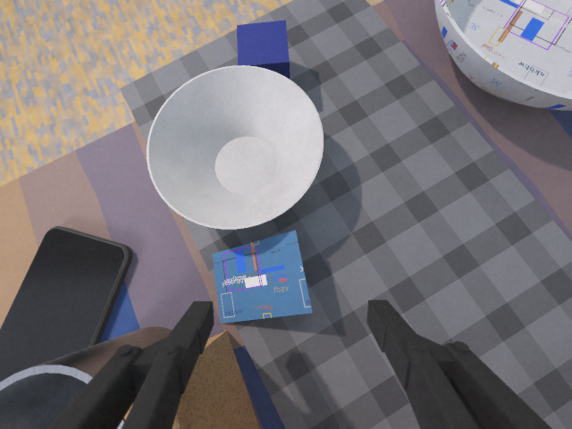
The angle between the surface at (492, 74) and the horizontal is 67°.
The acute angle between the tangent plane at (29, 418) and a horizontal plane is 90°.
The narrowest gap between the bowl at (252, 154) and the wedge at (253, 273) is 15 mm.
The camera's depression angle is 77°.
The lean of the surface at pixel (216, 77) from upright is 41°.
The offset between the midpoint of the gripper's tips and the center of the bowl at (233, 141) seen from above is 107 mm.
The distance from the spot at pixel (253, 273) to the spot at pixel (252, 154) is 91 mm.
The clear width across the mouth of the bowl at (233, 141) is 111 mm.
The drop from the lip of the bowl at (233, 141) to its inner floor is 37 mm.
